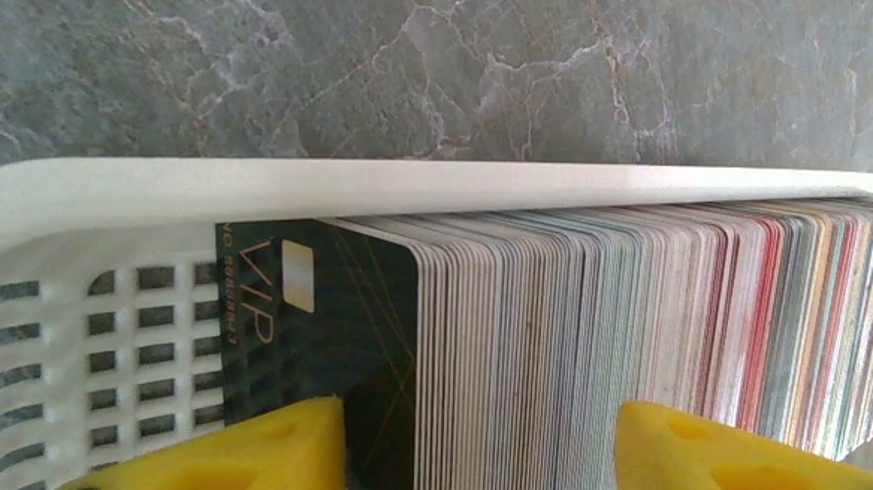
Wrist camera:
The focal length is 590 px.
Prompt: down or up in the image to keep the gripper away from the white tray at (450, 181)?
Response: down

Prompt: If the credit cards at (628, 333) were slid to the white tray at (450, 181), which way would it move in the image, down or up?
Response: up

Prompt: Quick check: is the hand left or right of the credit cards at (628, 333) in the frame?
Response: left

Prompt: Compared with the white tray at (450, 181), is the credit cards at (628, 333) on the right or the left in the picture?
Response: right

